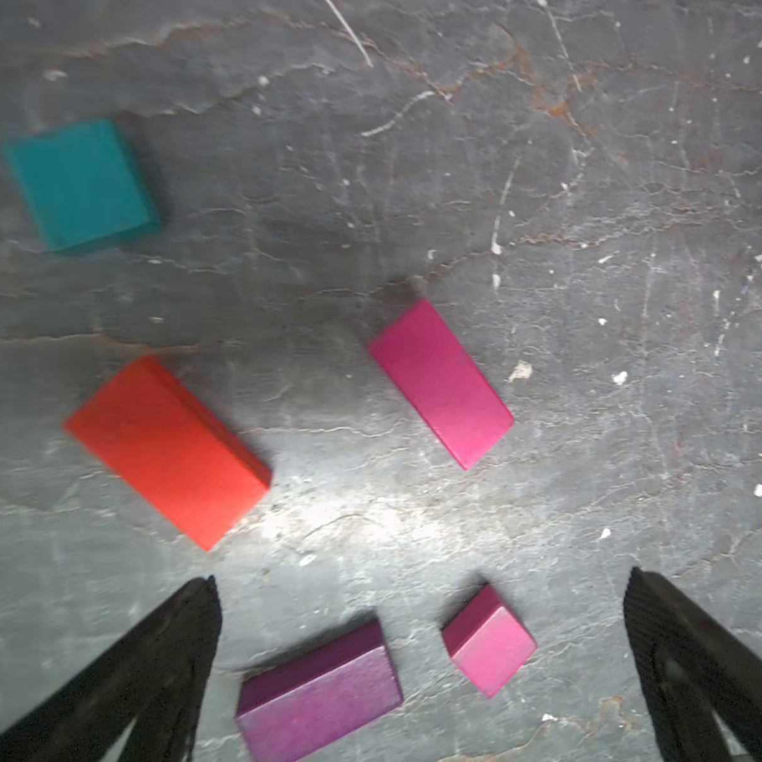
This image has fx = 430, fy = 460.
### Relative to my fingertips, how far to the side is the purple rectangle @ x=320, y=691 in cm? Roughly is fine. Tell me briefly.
Maybe 4 cm to the left.

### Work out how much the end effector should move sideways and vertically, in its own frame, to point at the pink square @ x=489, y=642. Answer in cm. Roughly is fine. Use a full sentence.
Move the gripper 3 cm to the right and 9 cm down.

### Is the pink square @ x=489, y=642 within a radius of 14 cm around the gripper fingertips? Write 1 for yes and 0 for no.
1

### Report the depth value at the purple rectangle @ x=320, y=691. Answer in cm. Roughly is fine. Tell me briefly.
Estimated at 16 cm.

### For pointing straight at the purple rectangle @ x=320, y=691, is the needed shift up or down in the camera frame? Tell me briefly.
Down, in the image.

